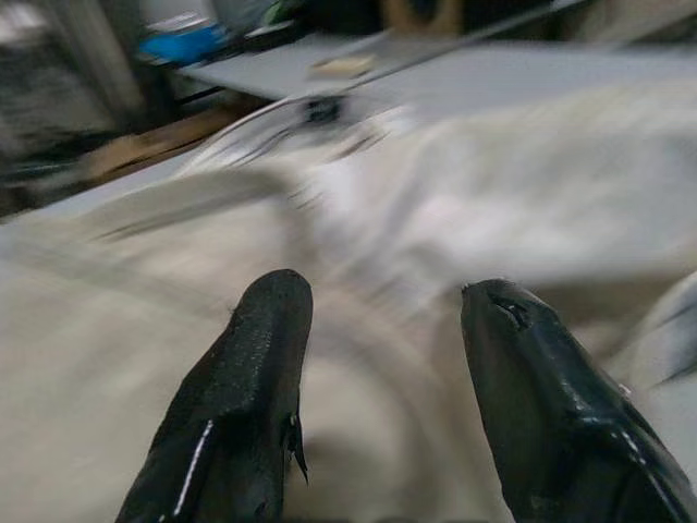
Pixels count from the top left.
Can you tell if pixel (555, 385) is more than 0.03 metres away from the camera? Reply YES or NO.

YES

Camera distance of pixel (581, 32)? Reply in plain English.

It's roughly 0.880 metres from the lens.

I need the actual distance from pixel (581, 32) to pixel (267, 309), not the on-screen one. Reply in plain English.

I'd say 1.042 metres.

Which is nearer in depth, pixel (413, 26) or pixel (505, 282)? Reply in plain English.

Pixel (505, 282) sits closer.

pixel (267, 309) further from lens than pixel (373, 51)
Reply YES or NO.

NO

